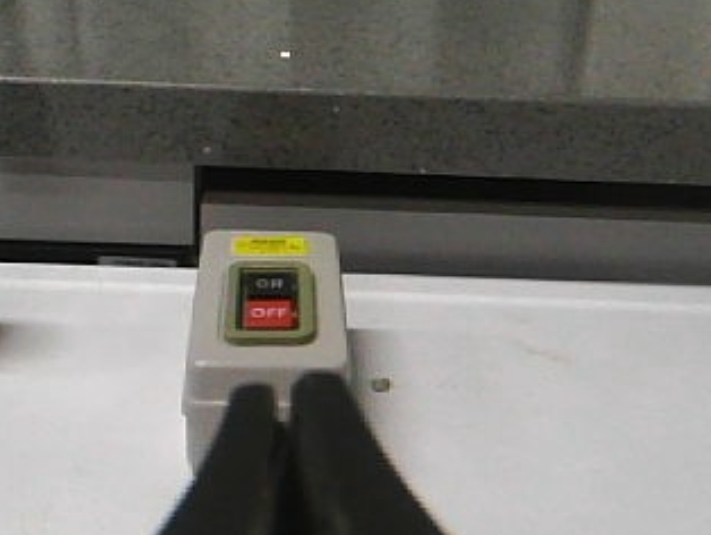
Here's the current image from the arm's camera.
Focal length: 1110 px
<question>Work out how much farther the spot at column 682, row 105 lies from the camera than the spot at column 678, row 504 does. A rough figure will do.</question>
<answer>approx. 0.08 m</answer>
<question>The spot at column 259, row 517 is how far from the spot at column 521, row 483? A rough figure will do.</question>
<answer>approx. 0.34 m</answer>
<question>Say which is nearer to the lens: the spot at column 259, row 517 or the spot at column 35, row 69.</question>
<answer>the spot at column 259, row 517</answer>
